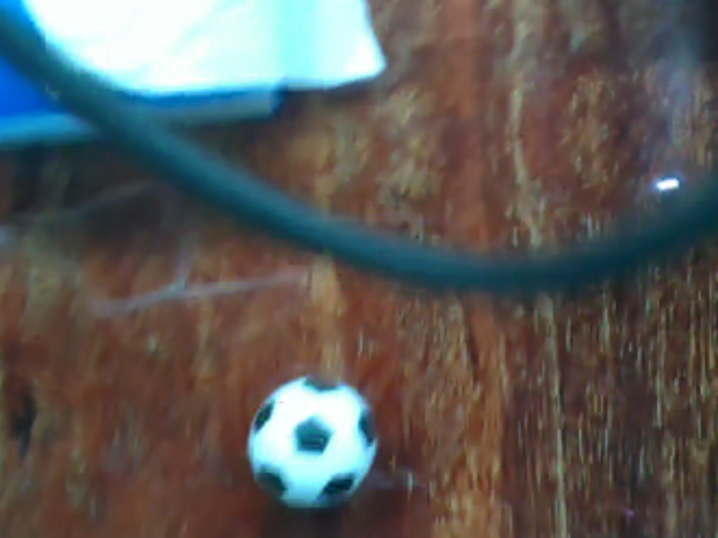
Q: i need the depth for the spot at (122, 90)
In inches, please.
A: 10
Q: Along the viewing direction, how far away is the spot at (155, 502), in inches?
A: 12
Q: What is the depth value of the spot at (302, 139), in inches?
A: 12
